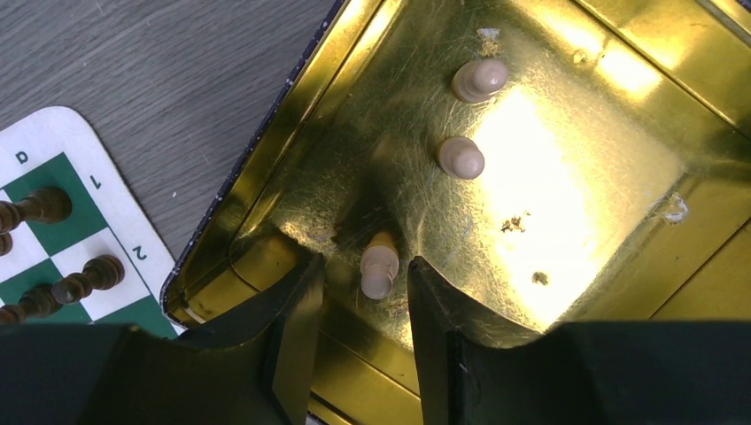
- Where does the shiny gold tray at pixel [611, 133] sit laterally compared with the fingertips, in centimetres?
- 9.7 cm right
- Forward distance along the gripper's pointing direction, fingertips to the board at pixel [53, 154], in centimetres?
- 4.8 cm
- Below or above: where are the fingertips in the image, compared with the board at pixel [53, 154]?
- below
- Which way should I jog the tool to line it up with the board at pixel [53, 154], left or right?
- left
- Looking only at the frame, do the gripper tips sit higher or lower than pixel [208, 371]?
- higher
